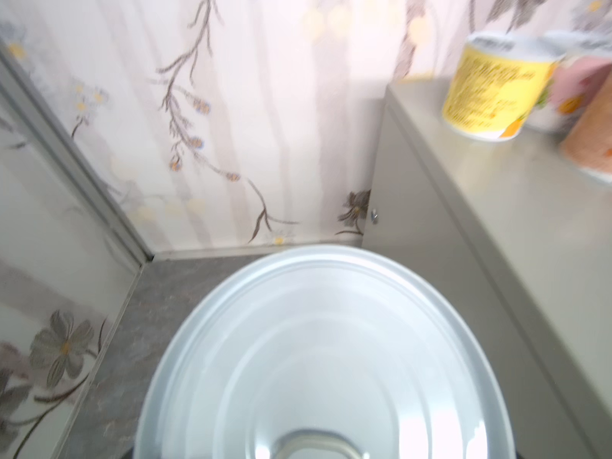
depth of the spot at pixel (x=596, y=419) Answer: 94 millimetres
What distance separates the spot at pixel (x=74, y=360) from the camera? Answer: 467 millimetres
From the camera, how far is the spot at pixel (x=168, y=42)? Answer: 362 millimetres
